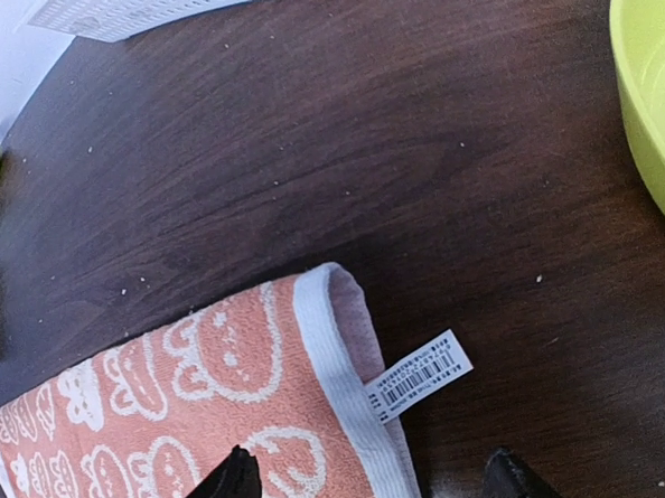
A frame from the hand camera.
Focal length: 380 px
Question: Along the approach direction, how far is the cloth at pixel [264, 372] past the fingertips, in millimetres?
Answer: Approximately 36 millimetres.

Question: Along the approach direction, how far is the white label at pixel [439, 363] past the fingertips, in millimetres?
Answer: Approximately 34 millimetres.

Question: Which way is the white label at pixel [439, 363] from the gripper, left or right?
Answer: right

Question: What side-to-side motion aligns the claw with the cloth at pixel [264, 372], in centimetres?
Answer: Roughly 3.5 centimetres to the left.

